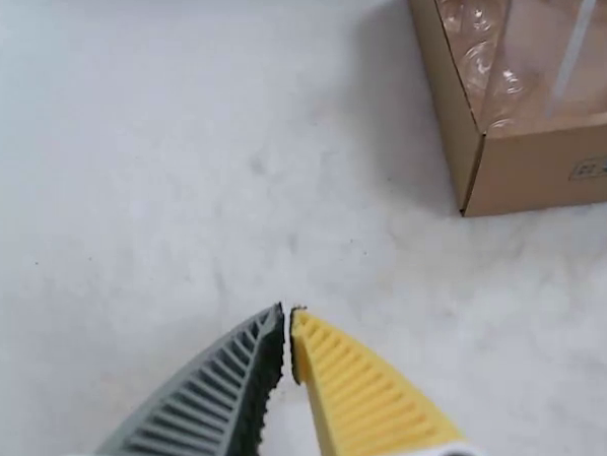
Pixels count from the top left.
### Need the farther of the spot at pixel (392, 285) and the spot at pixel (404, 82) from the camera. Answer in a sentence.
The spot at pixel (404, 82) is the more distant one.

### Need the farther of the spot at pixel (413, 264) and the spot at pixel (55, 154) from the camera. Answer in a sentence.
The spot at pixel (55, 154) is the more distant one.

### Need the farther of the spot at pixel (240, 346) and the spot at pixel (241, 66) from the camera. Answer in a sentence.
The spot at pixel (241, 66) is the more distant one.

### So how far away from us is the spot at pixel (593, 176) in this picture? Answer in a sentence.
I'd say 169 mm.

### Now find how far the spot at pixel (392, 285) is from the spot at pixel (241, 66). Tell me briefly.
Estimated: 158 mm.

